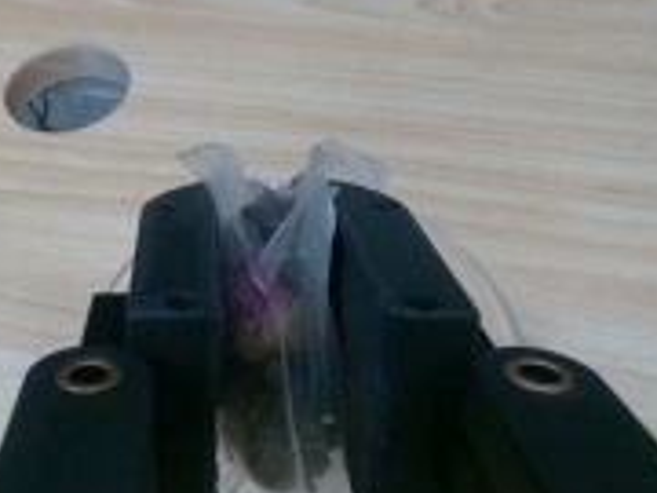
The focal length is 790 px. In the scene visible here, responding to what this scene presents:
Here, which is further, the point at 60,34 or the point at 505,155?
the point at 60,34

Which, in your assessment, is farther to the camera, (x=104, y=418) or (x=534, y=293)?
(x=534, y=293)

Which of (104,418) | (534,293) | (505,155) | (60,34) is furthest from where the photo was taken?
(60,34)

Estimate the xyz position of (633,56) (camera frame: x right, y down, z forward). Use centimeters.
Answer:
(11.1, -7.1, 31.5)

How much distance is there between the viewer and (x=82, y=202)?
26.4 cm

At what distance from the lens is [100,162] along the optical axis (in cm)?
27.5

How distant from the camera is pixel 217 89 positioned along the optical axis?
299 mm

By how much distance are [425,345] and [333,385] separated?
16 millimetres

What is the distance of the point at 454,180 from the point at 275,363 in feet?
0.636

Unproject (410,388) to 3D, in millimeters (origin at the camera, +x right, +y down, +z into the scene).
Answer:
(8, 14, 81)

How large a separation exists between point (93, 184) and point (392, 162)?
10.4cm

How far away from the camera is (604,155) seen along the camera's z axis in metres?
0.285

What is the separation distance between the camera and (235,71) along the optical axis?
11.99 inches

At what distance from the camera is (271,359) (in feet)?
0.300

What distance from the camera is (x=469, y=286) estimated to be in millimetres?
252

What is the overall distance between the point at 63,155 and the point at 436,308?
0.225 m

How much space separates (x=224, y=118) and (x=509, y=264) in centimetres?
11.1

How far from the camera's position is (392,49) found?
314 mm

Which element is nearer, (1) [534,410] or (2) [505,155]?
(1) [534,410]

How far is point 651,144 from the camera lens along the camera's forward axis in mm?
289

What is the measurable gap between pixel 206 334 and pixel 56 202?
0.206 meters

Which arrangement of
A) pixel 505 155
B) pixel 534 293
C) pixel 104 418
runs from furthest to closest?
pixel 505 155 > pixel 534 293 > pixel 104 418

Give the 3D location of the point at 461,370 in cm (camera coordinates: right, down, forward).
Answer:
(1.3, 1.2, 8.1)
